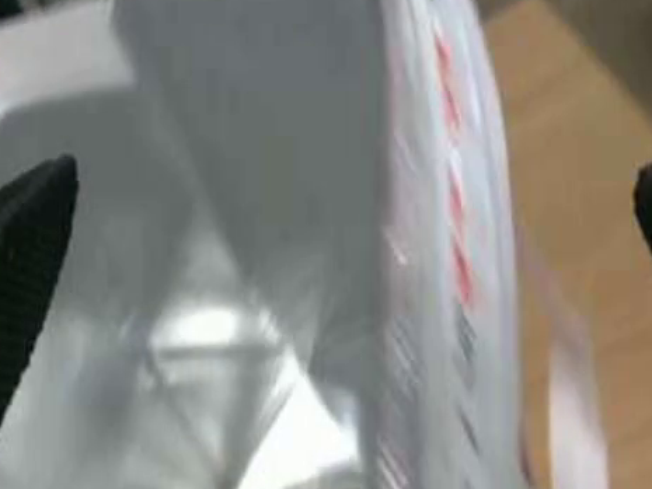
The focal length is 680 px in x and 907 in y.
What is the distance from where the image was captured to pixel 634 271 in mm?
437

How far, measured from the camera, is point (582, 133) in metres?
0.535

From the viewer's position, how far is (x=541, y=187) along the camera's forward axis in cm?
52.0

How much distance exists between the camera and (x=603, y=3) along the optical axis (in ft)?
6.434

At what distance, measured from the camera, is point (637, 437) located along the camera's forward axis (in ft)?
1.235

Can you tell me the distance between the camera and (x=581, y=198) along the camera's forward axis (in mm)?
496

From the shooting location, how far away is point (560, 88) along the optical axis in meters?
0.578

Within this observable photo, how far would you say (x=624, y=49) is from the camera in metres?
1.799
